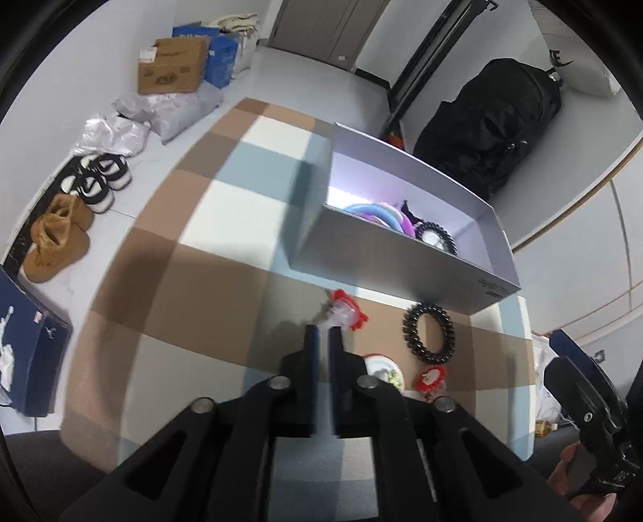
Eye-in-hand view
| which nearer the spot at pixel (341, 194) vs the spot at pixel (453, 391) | the spot at pixel (453, 391) |
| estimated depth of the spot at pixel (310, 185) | 181 mm |
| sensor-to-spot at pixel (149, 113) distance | 592 mm |
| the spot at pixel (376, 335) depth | 164 mm |
